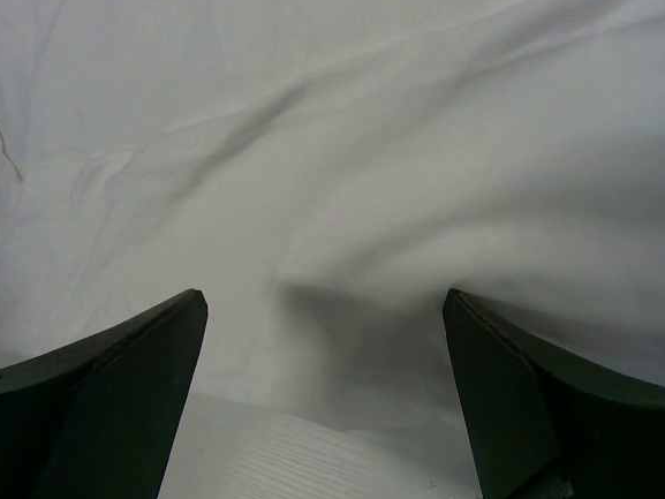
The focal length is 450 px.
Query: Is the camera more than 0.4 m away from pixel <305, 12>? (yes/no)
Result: no
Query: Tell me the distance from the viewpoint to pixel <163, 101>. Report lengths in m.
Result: approximately 0.199 m
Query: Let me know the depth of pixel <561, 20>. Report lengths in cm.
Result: approximately 11.0 cm
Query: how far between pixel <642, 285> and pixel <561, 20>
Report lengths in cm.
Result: approximately 7.1 cm
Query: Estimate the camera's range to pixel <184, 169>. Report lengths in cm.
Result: approximately 20.3 cm
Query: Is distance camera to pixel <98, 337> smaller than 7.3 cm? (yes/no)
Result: no
